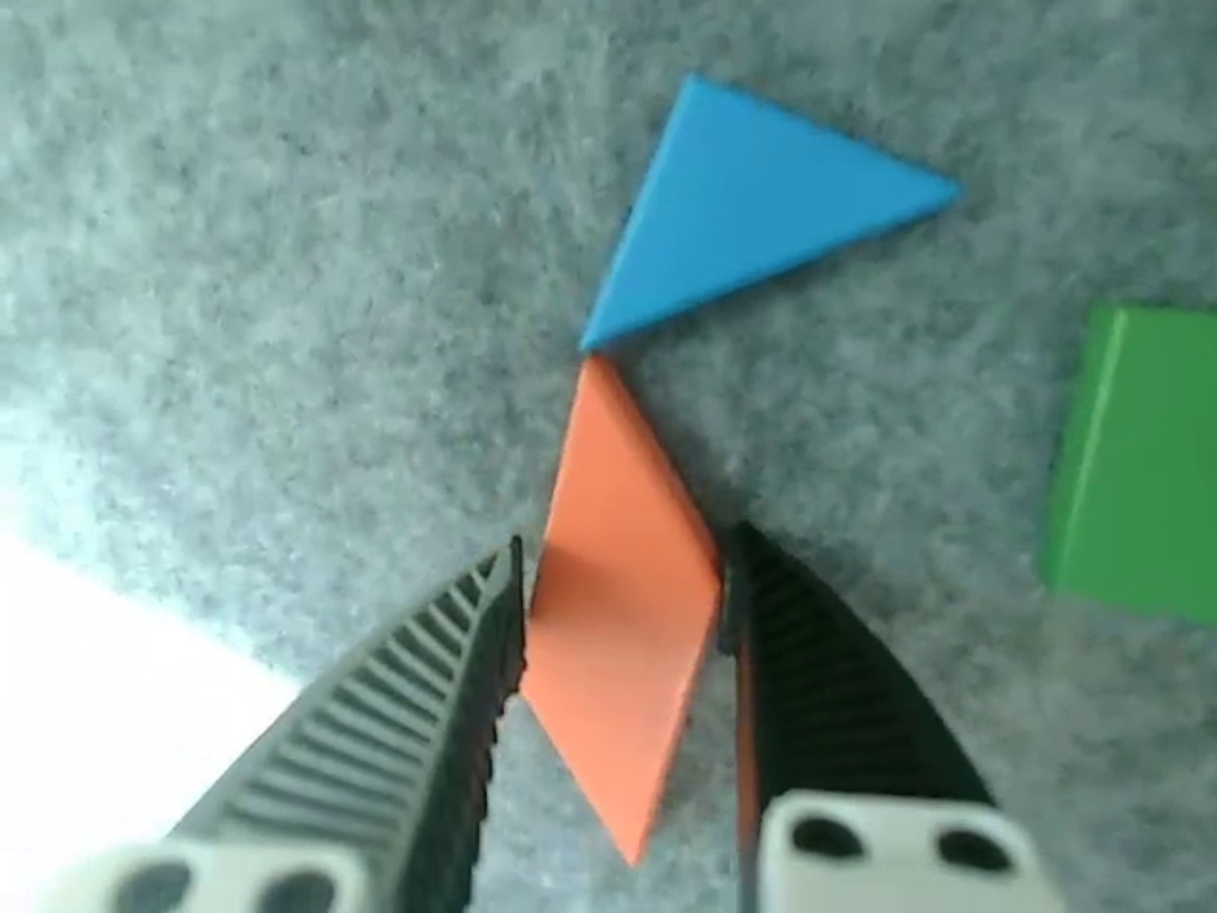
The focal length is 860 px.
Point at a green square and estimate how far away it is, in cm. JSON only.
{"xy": [1141, 468], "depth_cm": 9.8}
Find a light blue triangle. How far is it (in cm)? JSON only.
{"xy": [752, 200], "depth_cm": 10.0}
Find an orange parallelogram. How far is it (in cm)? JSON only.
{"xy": [618, 655], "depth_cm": 11.9}
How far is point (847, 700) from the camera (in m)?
0.090
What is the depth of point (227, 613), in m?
0.131
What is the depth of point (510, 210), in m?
0.106
